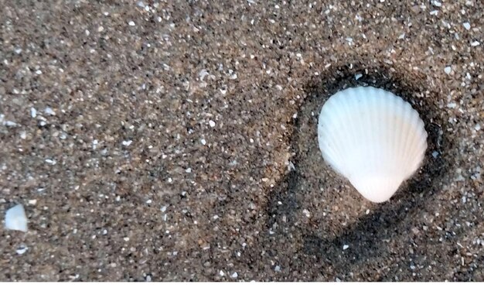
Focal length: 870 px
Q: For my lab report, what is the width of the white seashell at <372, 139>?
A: Approximately 2.8 centimeters
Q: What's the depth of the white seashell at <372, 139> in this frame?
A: Approximately 21.8 centimeters
